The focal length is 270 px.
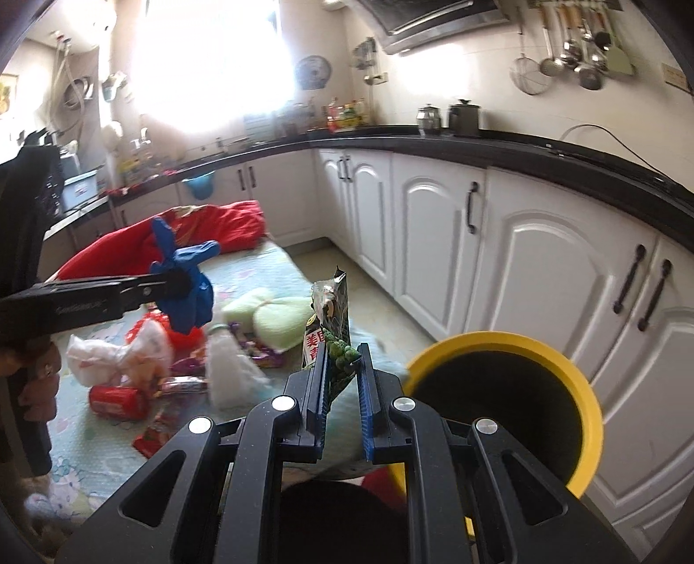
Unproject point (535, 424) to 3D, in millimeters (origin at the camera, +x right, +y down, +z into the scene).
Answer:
(280, 210, 285)

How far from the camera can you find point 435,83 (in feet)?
3.548

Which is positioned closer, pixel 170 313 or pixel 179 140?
pixel 170 313

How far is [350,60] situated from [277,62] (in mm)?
580

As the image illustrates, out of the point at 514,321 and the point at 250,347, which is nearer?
the point at 250,347

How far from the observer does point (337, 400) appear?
22.4 centimetres

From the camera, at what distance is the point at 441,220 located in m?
0.698

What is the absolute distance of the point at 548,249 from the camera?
40.9 cm

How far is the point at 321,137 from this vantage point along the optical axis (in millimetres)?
1589

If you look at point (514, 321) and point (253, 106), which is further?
point (253, 106)

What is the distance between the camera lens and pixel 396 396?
86 millimetres

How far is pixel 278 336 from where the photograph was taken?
0.251 m

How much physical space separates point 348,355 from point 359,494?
9.32 inches

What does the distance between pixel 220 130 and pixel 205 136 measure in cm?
12.5

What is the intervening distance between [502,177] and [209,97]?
79.52 inches

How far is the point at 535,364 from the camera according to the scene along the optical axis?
0.291m

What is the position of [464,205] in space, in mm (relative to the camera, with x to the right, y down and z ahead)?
(286, -187, 596)
